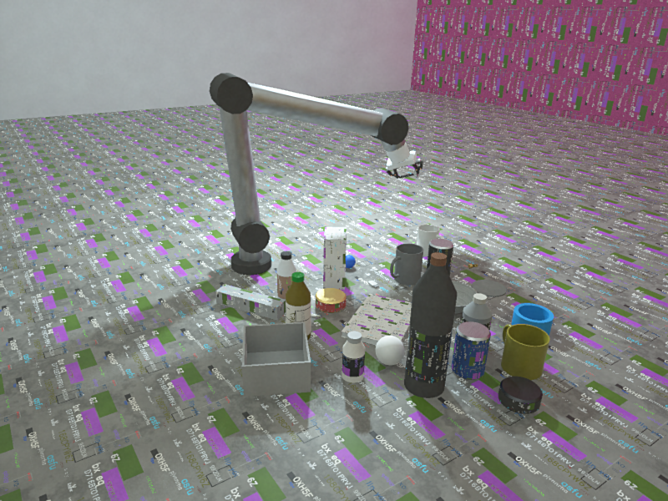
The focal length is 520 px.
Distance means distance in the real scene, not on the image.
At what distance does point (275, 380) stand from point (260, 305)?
320mm

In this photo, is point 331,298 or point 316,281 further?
point 316,281

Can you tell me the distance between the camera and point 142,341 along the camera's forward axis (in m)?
1.270

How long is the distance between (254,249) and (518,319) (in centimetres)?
77.3

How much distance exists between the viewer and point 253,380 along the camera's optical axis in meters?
1.080

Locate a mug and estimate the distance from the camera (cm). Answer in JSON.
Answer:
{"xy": [523, 355], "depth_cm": 114.0}

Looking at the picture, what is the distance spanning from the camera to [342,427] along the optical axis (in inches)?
40.12

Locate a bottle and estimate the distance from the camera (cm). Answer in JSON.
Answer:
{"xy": [353, 358], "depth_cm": 111.7}

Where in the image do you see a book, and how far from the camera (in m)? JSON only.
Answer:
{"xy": [380, 319], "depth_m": 1.355}

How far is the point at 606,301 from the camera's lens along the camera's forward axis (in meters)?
1.500

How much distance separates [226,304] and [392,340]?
0.496 meters

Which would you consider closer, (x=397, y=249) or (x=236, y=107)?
(x=236, y=107)

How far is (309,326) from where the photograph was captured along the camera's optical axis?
1278 millimetres

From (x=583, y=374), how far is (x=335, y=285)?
68.1 centimetres

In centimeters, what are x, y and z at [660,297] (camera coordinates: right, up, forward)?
(95.3, -13.8, 152.5)

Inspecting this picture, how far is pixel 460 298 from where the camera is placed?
1471 mm

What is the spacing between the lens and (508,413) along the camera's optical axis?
41.86 inches

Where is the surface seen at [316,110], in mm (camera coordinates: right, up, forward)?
(-52, 402, 1499)

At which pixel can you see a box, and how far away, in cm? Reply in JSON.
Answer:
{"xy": [250, 301], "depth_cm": 138.4}

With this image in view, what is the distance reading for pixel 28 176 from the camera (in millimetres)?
2490

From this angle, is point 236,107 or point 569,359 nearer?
point 569,359
